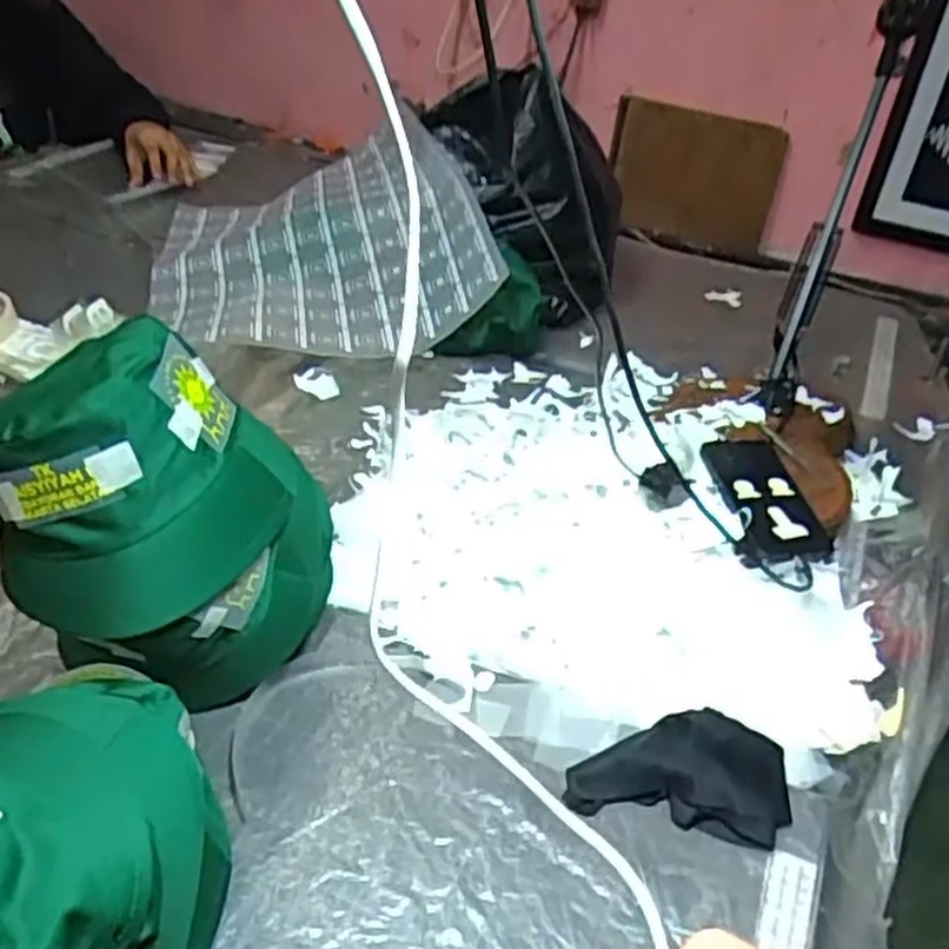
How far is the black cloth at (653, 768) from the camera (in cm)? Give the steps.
Edges: (566, 769), (791, 813)
Real size ≈ 16.9 cm
Size in the image = √((791 − 566)² + (813 − 769)²) = 229 px
Focal length ≈ 930 px
Distance = focal length × real size ÷ size in the image = 930 × 16.9 ÷ 229 = 68.6 cm
